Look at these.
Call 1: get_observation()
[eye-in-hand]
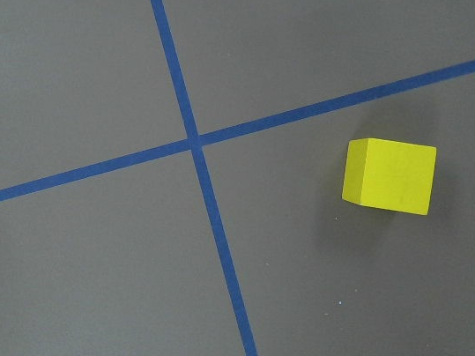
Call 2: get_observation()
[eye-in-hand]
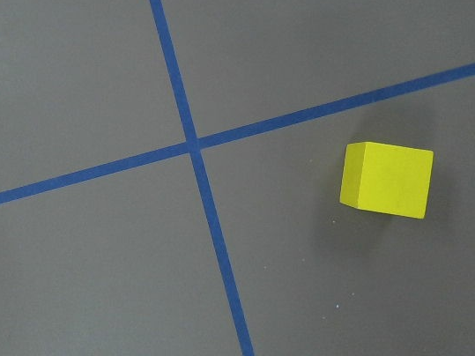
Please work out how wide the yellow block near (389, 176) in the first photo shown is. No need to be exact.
3 inches
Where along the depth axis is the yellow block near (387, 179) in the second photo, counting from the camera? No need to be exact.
12 inches
